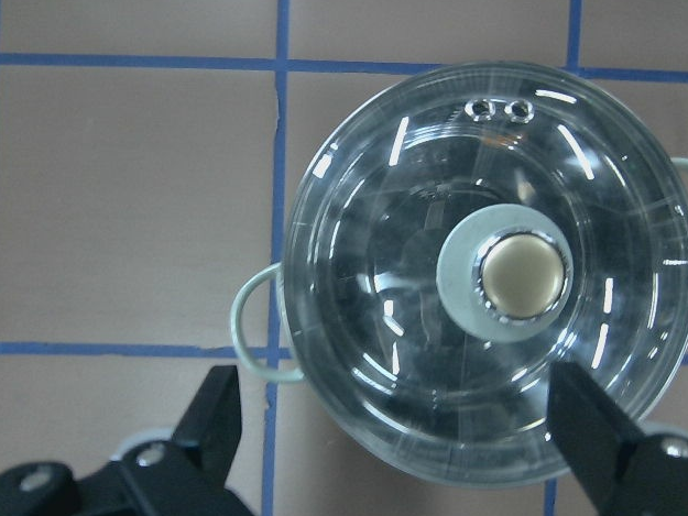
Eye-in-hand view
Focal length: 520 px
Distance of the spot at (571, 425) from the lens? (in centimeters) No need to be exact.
13 cm.
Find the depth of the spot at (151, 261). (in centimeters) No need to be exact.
43 cm.
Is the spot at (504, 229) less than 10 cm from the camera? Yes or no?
No.
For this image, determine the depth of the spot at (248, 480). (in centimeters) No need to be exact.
43 cm.
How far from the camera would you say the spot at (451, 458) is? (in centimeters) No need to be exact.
30 cm.
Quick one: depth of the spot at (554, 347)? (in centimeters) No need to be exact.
35 cm.
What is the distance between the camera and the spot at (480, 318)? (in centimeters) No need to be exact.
25 cm.
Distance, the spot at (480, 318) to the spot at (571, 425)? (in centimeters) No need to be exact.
12 cm.
